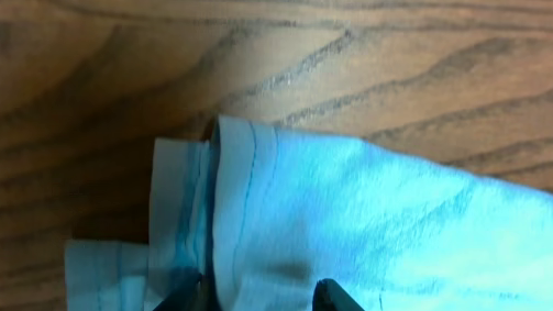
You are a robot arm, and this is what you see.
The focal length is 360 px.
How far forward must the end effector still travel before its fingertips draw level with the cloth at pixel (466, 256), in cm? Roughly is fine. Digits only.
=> 2
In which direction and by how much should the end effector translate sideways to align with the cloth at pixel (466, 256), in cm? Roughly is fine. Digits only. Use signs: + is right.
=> 7
